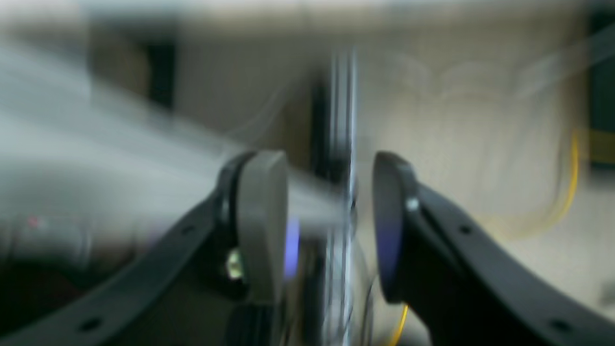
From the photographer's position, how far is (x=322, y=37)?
105.5 cm

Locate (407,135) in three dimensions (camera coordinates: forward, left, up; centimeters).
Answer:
(95.5, -27.0, 10.0)

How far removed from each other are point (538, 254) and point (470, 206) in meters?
0.20

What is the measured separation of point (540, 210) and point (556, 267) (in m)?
0.14

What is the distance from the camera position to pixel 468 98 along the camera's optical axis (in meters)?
0.93

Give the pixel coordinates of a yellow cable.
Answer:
(575,164)

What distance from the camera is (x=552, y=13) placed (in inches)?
35.72

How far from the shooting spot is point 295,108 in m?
1.04

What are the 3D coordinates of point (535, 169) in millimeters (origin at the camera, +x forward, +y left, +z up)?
(861, -574, 8)

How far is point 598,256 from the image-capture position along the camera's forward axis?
0.80 meters

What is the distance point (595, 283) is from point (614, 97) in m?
0.46

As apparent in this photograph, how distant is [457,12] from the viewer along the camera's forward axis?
0.97 meters

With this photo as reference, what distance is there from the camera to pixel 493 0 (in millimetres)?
952

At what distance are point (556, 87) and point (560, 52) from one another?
0.09 meters

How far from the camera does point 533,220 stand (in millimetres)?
845
